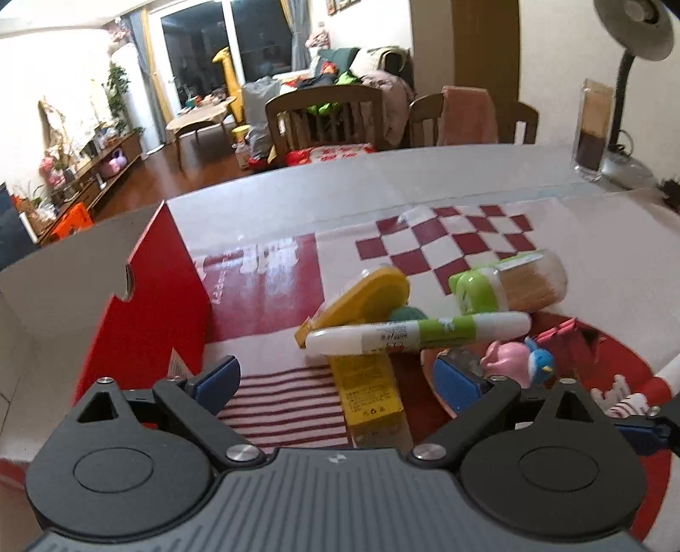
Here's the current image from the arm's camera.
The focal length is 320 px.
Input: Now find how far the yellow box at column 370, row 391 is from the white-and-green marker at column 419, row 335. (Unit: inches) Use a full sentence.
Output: The 3D distance between the white-and-green marker at column 419, row 335 and the yellow box at column 370, row 391 comes to 1.7 in.
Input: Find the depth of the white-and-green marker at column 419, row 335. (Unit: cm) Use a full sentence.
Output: The white-and-green marker at column 419, row 335 has a depth from the camera of 17.8 cm.
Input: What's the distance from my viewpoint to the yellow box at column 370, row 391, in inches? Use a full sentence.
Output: From the viewpoint of this photo, the yellow box at column 370, row 391 is 6.8 in away.
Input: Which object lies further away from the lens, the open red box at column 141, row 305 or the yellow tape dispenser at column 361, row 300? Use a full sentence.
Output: Measured from the camera, the farther of the open red box at column 141, row 305 and the yellow tape dispenser at column 361, row 300 is the yellow tape dispenser.
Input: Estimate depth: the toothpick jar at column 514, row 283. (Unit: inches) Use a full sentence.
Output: The toothpick jar at column 514, row 283 sits 7.7 in from the camera.
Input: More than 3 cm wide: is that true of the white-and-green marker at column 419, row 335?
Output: Nope.
